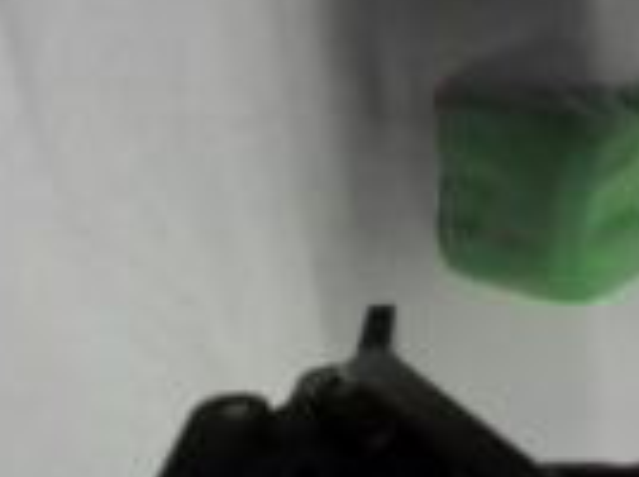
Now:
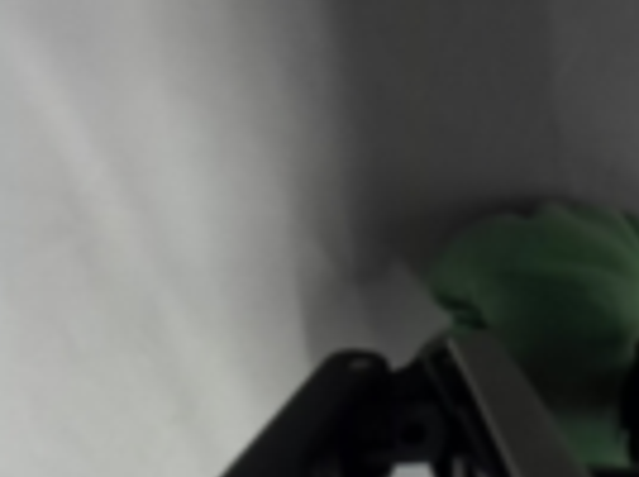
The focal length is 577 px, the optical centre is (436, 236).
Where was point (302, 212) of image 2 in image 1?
[410, 107]
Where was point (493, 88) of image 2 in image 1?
[536, 27]
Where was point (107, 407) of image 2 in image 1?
[269, 244]
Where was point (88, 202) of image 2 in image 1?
[272, 98]
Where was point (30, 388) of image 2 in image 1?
[219, 229]
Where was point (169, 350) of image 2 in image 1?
[315, 203]
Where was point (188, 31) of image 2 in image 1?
out of view
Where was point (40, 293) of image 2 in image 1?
[233, 161]
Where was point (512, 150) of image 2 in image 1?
[546, 68]
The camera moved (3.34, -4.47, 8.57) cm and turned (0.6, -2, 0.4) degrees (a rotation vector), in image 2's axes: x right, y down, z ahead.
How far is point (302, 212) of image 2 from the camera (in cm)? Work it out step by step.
Match in image 1: (410, 107)
Lens distortion: small
With the camera's turn undone = (410, 107) rotated by (-0.6, 2, -0.4) degrees = (429, 114)
Parallax in x = 429 - 302 = 127 px
Pixels from centre = 429 - 436 = -7 px
Depth = (focal length * move right - pixels from centre * move ahead) / parallax = (577 * 3.34 - (-7) * 8.57) / 127 = (1927.18 - (-59.99)) / 127 = 1987.17 / 127 = 15.6 cm
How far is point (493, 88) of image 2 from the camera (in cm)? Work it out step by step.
Match in image 1: (536, 27)
Lens distortion: small
With the camera's turn undone = (536, 27) rotated by (-0.6, 2, -0.4) degrees = (555, 32)
Parallax in x = 555 - 493 = 62 px
Pixels from centre = 555 - 436 = 119 px
Depth = (focal length * move right - pixels from centre * move ahead) / parallax = (577 * 3.34 - 119 * 8.57) / 62 = (1927.18 - 1019.83) / 62 = 907.35 / 62 = 14.6 cm
